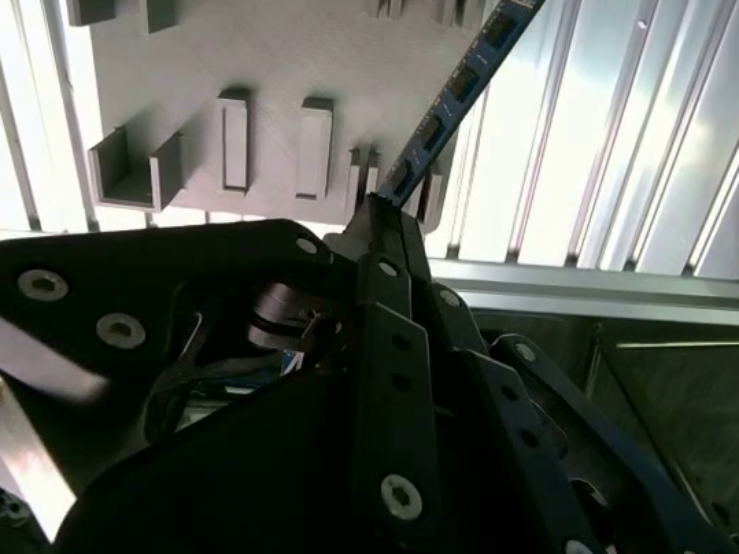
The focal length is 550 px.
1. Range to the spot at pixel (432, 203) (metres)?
0.31m
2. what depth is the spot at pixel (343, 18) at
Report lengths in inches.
11in
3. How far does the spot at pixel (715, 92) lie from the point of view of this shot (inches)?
12in
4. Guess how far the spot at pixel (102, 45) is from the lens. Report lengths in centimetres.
29cm
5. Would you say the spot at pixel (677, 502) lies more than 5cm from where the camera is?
Yes
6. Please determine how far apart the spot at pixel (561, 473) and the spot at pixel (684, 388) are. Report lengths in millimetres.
1657mm
